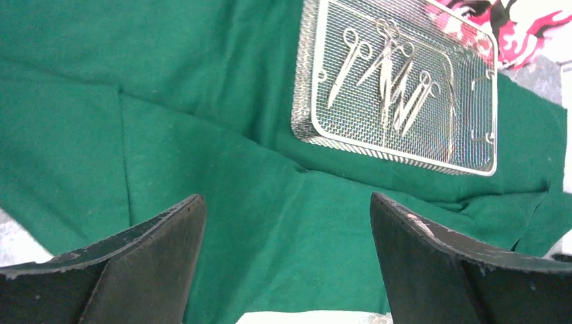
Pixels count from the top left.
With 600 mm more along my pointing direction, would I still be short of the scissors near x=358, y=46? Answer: no
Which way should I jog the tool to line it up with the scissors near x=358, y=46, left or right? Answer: Easy: right.
